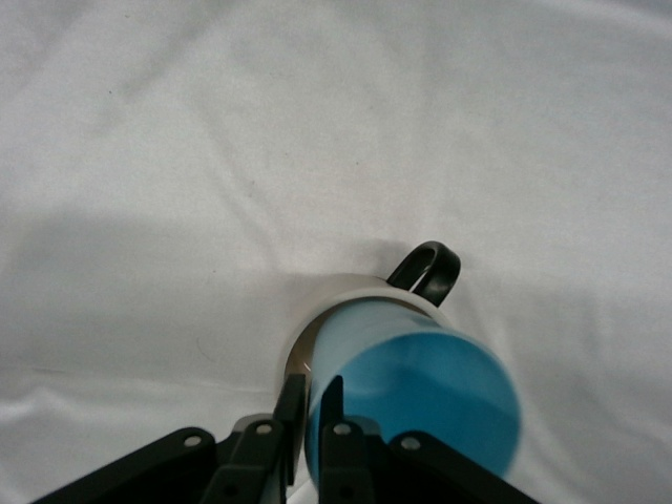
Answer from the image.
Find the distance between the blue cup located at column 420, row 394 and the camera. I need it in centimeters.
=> It's 19.7 centimeters away.
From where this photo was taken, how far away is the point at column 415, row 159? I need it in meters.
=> Somewhere near 0.272 meters.
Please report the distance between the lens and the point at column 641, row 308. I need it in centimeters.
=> 29.2 centimeters.
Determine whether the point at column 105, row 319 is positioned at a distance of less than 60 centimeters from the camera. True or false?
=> true
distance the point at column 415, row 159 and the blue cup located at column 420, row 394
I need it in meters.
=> Straight line: 0.152 meters.
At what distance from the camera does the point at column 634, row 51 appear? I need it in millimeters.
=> The point at column 634, row 51 sits about 275 millimeters away.
